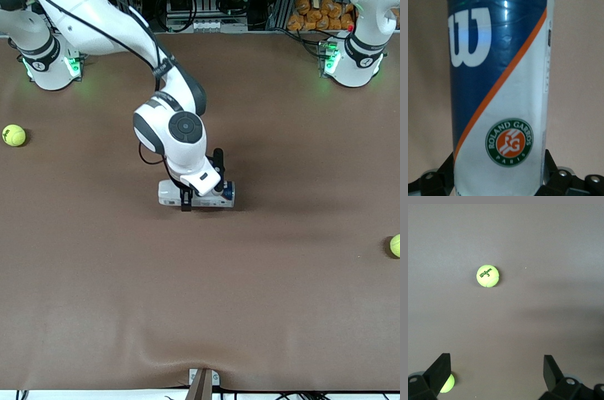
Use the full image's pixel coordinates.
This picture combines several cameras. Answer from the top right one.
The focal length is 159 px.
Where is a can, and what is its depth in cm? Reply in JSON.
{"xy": [502, 102], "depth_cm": 9.1}
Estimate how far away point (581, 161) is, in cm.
23.5
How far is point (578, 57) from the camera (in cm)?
20.8
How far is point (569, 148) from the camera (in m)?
0.231
